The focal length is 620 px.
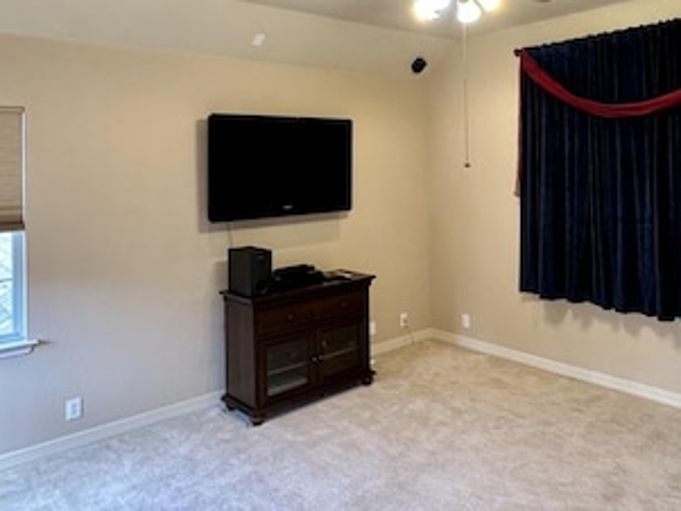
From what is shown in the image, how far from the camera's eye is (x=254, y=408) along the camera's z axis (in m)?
4.43

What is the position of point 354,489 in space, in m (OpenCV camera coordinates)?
(0.11, 1.18, 3.50)

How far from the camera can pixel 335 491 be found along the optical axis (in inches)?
138

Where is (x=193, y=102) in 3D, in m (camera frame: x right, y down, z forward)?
(-1.00, -1.10, 4.47)

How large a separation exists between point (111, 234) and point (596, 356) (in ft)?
11.4

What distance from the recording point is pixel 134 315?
14.6ft

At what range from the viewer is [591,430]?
3.87 metres

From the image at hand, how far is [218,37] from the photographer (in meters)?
4.29

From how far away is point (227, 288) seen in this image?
4.74 meters

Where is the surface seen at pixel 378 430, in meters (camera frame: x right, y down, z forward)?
(0.28, 1.07, 4.16)

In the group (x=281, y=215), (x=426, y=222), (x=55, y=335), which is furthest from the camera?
(x=426, y=222)

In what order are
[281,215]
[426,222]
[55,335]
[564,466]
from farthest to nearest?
1. [426,222]
2. [281,215]
3. [55,335]
4. [564,466]

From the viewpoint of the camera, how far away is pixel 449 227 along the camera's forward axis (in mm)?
5663

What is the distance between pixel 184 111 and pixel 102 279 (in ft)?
3.95

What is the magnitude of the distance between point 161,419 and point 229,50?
2.55 meters

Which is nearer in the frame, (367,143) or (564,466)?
(564,466)

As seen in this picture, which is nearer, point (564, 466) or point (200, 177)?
point (564, 466)

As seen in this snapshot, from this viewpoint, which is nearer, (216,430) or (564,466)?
(564,466)

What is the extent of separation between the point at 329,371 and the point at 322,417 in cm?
40

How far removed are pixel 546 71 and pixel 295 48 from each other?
1950mm

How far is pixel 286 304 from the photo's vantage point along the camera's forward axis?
14.8 ft

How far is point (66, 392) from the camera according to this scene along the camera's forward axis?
424 centimetres

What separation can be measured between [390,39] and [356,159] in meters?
1.07
